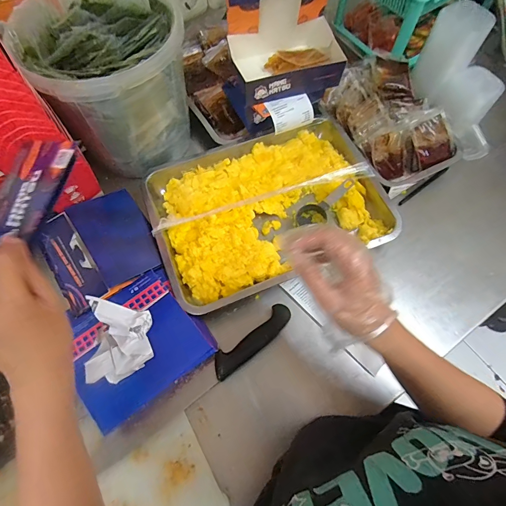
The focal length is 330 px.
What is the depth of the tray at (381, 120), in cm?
65.7
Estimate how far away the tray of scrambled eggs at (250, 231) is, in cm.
60.0
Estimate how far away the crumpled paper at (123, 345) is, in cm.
45.4
